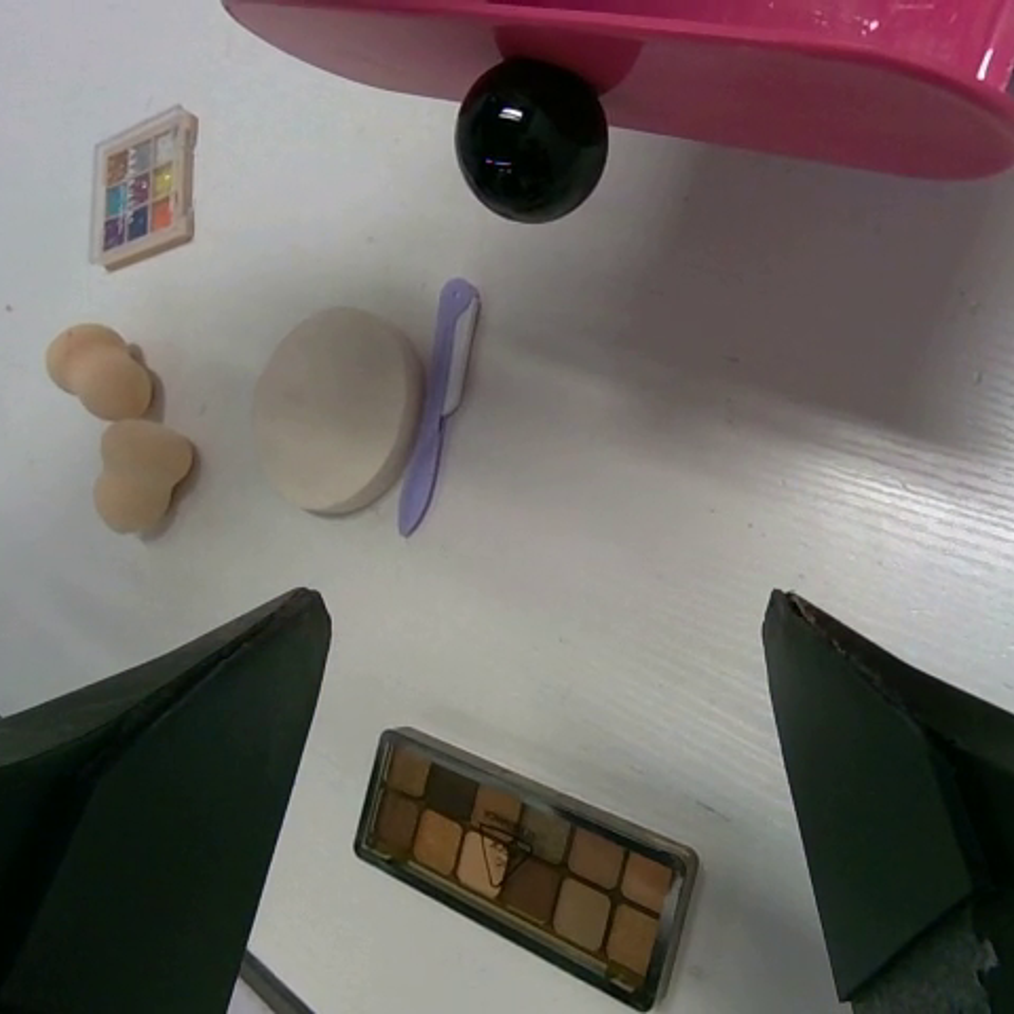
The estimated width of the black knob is 3.0 cm.
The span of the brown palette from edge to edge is 5.2 cm.
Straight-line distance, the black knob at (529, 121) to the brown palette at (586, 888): 23.5 cm.
